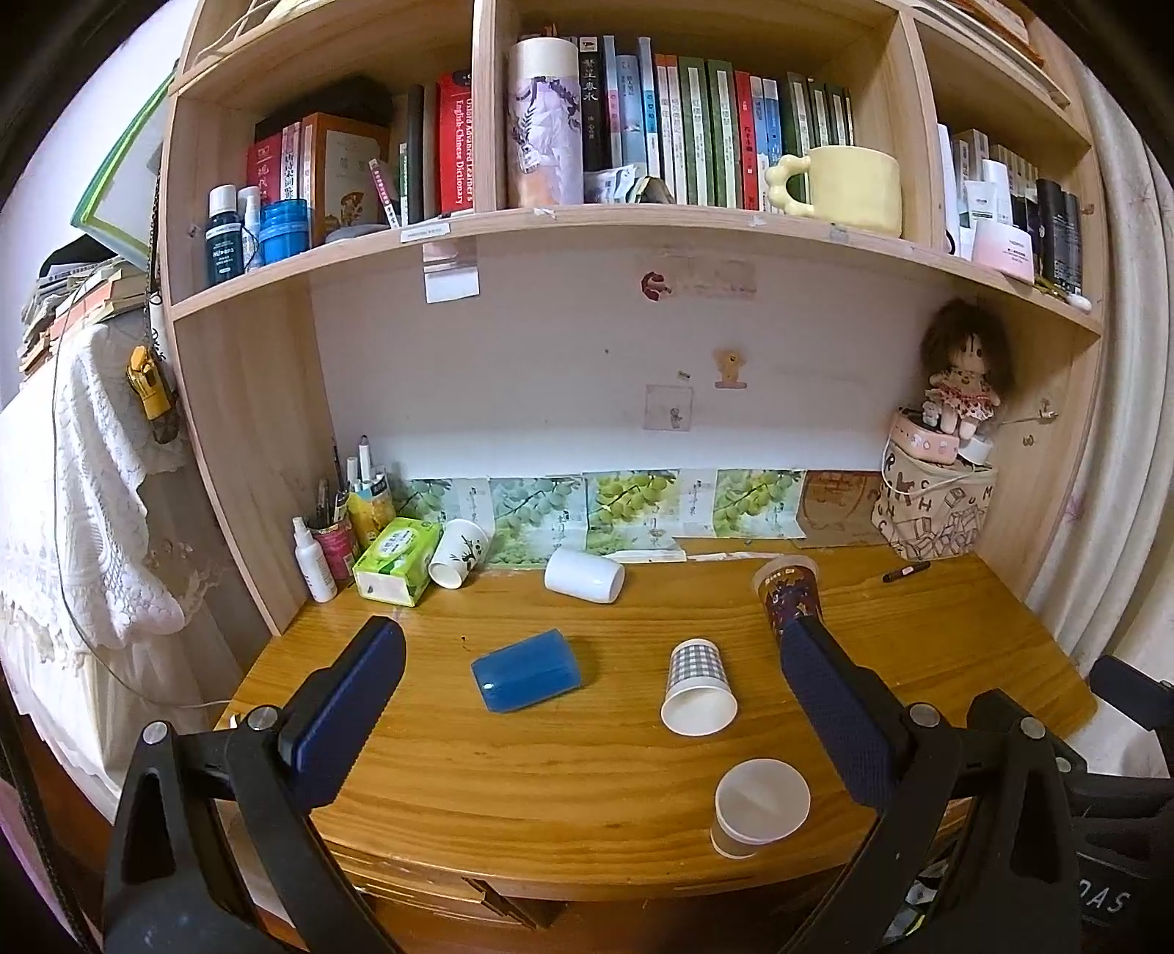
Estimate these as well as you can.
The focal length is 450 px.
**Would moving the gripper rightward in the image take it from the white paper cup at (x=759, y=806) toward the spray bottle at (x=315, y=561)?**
no

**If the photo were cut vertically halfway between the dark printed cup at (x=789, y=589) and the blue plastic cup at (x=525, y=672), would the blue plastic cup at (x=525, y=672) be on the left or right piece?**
left

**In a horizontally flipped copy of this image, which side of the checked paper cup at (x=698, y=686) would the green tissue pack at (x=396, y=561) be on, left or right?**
right

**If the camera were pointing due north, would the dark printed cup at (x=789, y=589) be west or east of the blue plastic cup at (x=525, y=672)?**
east

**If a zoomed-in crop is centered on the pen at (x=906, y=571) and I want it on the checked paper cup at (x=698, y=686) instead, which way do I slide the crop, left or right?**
left

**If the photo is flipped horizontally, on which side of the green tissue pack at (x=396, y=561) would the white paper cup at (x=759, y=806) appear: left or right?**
left

